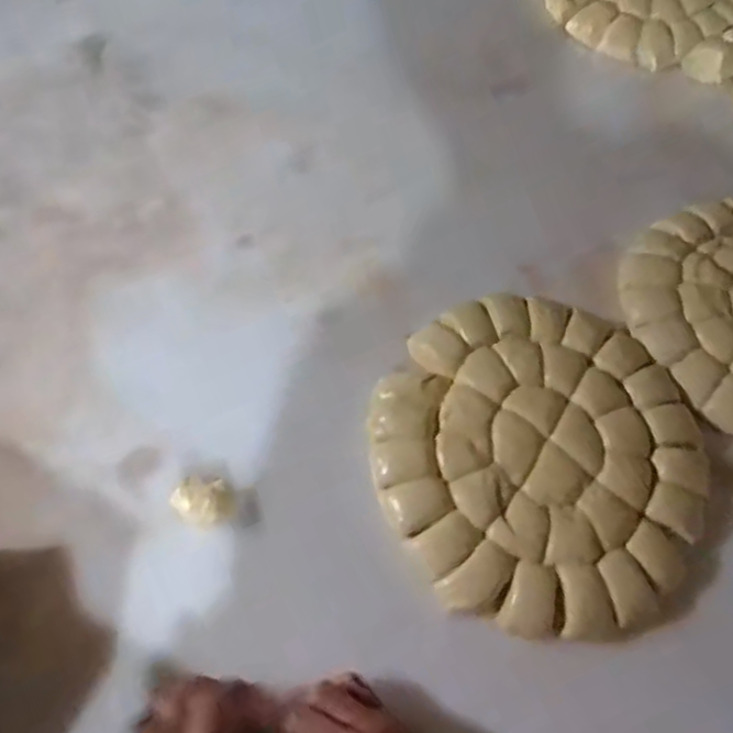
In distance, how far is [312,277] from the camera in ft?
2.216

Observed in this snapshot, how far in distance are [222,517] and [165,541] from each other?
0.049 meters

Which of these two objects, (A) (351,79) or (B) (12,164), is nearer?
(B) (12,164)

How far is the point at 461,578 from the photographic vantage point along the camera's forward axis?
553 mm

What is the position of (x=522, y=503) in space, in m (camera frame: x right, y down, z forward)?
(0.123, 0.109, 0.574)

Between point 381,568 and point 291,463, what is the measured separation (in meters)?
0.109

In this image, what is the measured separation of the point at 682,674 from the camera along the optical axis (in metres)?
0.531

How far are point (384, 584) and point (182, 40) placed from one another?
2.125ft

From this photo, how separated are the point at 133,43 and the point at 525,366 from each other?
1.905 feet

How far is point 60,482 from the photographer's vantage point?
554 millimetres

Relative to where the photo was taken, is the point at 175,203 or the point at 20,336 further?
the point at 175,203

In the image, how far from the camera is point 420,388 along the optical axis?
61.0cm

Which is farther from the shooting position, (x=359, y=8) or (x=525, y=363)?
(x=359, y=8)

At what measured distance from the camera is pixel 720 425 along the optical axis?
651 millimetres

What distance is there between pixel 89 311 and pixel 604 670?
0.515 m

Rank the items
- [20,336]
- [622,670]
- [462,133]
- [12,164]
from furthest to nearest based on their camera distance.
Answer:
[462,133] → [12,164] → [20,336] → [622,670]

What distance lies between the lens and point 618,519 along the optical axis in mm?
580

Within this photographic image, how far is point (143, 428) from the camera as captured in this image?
1.929ft

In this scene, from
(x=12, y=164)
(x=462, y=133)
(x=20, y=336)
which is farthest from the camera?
(x=462, y=133)

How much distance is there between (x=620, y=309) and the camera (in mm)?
687

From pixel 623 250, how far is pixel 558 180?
0.103m

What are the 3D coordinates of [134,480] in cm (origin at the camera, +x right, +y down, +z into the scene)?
(-19.0, 9.4, 56.7)

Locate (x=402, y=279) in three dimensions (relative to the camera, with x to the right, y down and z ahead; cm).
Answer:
(3.4, -8.3, 67.6)
